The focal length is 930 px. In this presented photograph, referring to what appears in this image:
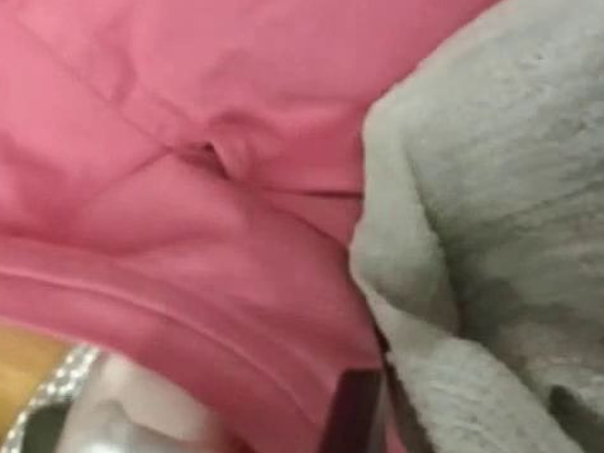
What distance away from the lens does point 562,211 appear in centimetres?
18.7

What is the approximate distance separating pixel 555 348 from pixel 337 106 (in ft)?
0.259

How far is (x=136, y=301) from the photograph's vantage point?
189 mm

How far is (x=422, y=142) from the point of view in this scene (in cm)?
20.2

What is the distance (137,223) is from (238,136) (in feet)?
0.104

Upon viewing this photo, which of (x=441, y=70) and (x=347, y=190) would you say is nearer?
(x=441, y=70)

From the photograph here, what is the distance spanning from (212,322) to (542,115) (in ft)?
0.253

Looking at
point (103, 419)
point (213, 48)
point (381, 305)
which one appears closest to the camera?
point (103, 419)

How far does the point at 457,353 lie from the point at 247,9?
0.095m

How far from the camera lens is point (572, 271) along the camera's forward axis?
18.8cm

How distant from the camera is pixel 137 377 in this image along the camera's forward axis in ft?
0.592

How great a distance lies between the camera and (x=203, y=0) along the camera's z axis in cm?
22.2

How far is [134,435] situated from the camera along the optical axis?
0.167 m

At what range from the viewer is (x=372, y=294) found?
0.199 m

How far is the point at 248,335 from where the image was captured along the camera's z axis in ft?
0.605

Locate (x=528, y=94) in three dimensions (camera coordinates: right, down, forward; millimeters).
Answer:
(46, -27, 184)

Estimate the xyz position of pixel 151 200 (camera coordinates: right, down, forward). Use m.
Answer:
(-0.035, -0.006, 0.229)

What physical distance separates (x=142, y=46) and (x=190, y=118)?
0.064ft

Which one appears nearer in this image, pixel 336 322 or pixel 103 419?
pixel 103 419

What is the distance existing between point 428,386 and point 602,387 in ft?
0.115

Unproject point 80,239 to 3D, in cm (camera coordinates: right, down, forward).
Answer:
(-5.2, 0.4, 23.4)

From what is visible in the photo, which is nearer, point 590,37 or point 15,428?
point 590,37

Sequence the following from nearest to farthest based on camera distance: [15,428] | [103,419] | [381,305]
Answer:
1. [103,419]
2. [381,305]
3. [15,428]
